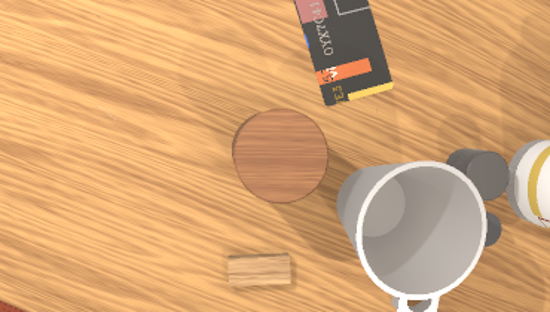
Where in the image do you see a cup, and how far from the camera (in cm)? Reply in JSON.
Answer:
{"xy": [413, 226], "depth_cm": 39.2}

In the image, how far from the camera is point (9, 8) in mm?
384

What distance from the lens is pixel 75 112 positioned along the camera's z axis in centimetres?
39.3

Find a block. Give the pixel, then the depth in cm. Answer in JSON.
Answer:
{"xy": [259, 269], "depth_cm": 40.1}

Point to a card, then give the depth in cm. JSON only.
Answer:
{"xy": [342, 42], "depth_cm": 40.7}

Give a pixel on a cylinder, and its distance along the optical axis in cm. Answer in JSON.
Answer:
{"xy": [280, 155], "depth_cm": 32.3}

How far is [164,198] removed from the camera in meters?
0.403

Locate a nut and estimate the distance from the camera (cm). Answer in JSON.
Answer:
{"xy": [418, 309], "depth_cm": 41.5}

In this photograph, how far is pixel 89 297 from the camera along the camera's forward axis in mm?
402
